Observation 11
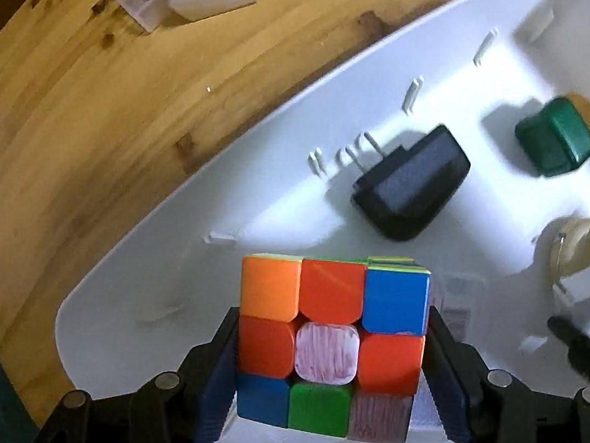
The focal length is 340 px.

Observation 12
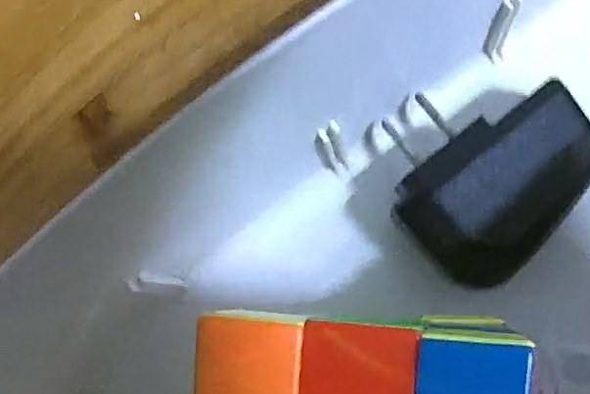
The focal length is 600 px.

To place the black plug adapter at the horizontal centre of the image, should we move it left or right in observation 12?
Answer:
Left.
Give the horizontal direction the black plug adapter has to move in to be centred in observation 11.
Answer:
Left.
